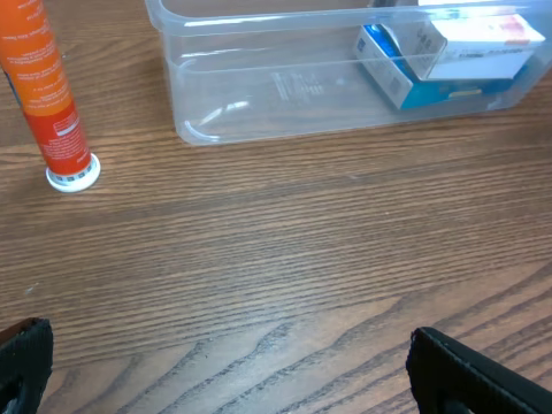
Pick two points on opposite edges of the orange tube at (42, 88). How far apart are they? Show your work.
Physical span: about 2.6 cm
Opposite edges: (17, 99), (66, 78)
Apparent span = sqrt((66 - 17)^2 + (99 - 78)^2) = 53 px
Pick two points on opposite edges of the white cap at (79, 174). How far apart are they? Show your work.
Physical span: about 3.2 cm
Opposite edges: (51, 183), (100, 168)
Apparent span = sqrt((100 - 51)^2 + (183 - 168)^2) = 51 px
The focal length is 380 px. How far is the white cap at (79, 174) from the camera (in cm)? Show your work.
Depth = focal length * physical span / apparent span = 380 * 3.2 / 51 = 23.8 cm
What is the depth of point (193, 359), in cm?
18.8
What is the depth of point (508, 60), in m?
0.26
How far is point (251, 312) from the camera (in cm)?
20.3
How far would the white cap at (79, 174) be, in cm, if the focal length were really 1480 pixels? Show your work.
Depth = focal length * physical span / apparent span = 1480 * 3.2 / 51 = 92.9 cm
